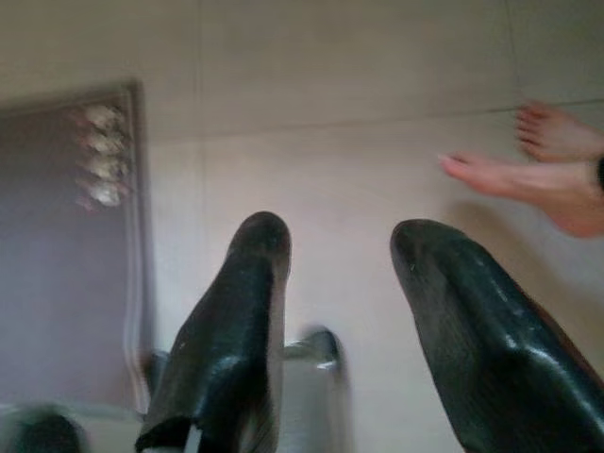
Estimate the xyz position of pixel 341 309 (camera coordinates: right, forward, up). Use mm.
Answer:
(64, 632, -143)

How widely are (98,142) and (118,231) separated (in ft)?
0.580

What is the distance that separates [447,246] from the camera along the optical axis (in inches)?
2.94

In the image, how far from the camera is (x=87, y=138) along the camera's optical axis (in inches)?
28.60

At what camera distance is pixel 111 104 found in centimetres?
72.9

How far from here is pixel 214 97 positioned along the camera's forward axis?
0.698 meters

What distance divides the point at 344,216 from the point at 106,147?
18.32 inches

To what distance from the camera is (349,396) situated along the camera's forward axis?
619mm

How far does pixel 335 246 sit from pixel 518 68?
43.3 centimetres

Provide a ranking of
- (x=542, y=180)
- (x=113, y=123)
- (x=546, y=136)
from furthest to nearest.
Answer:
(x=113, y=123) → (x=546, y=136) → (x=542, y=180)

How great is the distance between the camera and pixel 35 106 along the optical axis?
76.9 centimetres

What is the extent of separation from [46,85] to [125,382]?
60.9cm

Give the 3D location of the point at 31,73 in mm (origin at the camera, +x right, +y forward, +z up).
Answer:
(-562, 789, 311)

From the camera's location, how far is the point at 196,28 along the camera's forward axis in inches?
28.52

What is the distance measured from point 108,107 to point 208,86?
20.3 cm

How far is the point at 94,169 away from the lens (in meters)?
0.714

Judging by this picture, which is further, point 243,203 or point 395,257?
point 243,203

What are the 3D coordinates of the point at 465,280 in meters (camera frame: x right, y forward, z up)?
(0.028, 0.066, -0.010)

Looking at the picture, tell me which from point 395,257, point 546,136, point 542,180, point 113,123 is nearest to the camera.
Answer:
point 395,257

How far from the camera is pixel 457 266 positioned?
69 millimetres

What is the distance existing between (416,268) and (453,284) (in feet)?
0.052

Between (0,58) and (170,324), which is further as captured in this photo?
(0,58)

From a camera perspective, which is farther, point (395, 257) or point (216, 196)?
point (216, 196)
